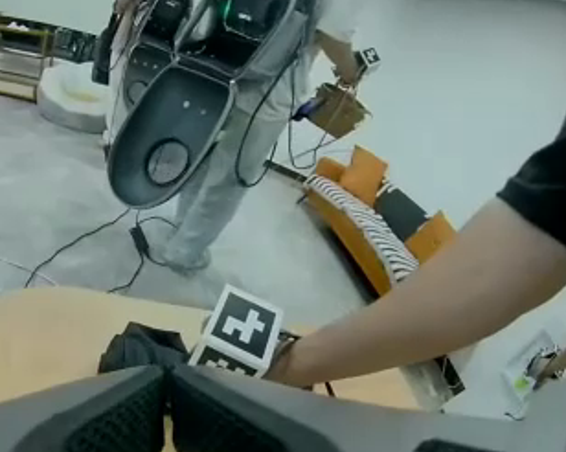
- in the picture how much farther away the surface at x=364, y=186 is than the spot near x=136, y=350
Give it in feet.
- 7.9 feet
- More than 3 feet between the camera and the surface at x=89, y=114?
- yes
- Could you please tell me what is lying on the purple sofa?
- The sofa is orange; cushions and a striped throw.
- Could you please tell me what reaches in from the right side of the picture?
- A person's bare arm.
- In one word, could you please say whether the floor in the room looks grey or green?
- Grey
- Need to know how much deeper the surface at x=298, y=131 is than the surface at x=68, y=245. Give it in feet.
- 7.9 feet
